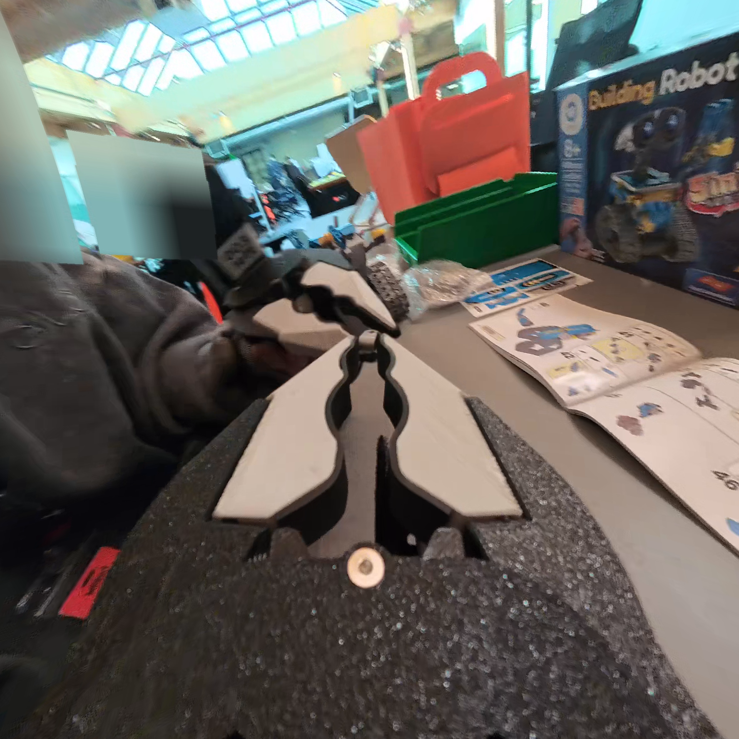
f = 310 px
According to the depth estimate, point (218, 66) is 486.4 centimetres from the camera.
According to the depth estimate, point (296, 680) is 4.0 centimetres from the camera.
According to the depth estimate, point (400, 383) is 10.1 centimetres from the camera.
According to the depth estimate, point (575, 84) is 38.6 centimetres from the camera.
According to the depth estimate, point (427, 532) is 7.1 centimetres from the camera.
